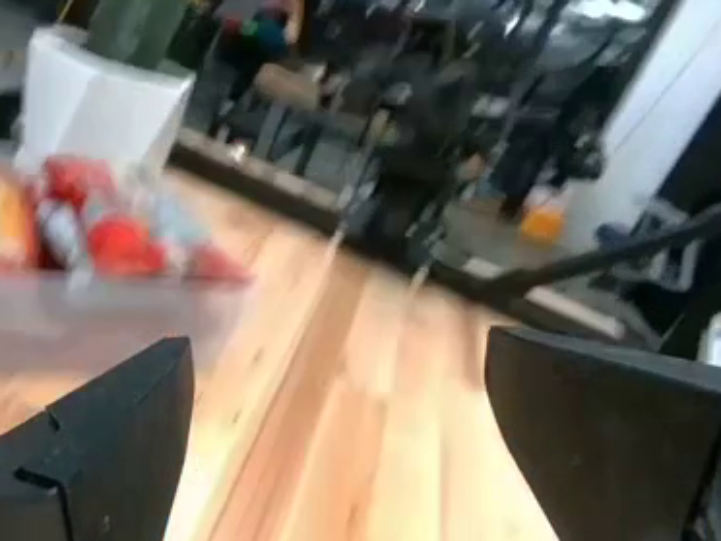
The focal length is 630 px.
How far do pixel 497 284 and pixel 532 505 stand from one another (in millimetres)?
336

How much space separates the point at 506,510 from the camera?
1.464 ft

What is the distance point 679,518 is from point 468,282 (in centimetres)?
69.9

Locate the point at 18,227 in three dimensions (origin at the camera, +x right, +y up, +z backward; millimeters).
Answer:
(-203, 25, -348)

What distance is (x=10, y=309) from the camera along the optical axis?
30.6 cm

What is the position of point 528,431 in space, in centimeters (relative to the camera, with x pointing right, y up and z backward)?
(2.4, -2.3, -9.5)

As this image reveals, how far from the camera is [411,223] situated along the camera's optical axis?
2.346ft

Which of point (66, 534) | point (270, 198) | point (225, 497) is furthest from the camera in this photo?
point (270, 198)

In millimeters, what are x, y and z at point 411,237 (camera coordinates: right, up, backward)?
(54, 37, -719)

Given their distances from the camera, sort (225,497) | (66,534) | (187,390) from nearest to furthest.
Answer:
(66,534)
(187,390)
(225,497)

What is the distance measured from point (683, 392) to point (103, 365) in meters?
0.358

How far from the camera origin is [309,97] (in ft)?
6.513

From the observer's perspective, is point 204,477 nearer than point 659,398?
No

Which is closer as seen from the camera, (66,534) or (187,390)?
(66,534)

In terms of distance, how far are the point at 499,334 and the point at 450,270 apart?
65.4cm

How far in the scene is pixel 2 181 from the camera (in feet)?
1.220

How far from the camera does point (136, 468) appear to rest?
3.02 inches

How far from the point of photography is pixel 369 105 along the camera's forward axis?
0.613m

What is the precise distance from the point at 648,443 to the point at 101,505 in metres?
0.059

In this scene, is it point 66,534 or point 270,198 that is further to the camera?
point 270,198

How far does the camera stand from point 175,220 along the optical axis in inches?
16.33

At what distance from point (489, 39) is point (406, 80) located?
0.087 meters

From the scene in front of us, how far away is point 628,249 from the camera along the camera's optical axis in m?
0.768
